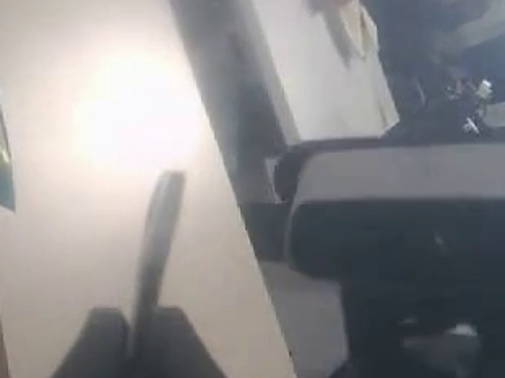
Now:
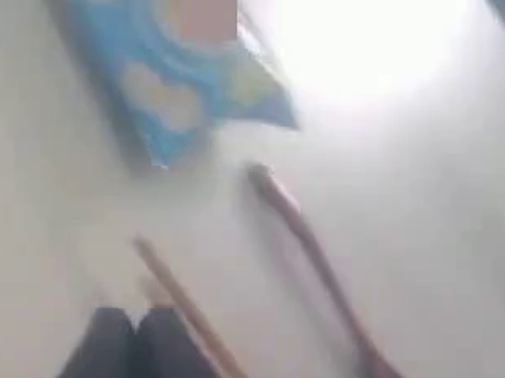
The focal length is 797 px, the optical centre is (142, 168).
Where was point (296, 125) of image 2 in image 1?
[11, 206]
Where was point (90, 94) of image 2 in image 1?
out of view
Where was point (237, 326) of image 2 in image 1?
out of view
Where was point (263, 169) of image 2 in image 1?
out of view
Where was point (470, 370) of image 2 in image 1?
out of view
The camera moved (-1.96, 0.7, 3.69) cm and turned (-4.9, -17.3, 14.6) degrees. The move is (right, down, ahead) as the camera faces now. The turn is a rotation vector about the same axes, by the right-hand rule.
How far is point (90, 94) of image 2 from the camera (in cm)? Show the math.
Match in image 1: out of view, so can't triangulate
Depth by eye ≈ 41.5 cm
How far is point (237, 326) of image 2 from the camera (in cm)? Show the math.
Match in image 1: out of view, so can't triangulate
Depth by eye ≈ 40.3 cm
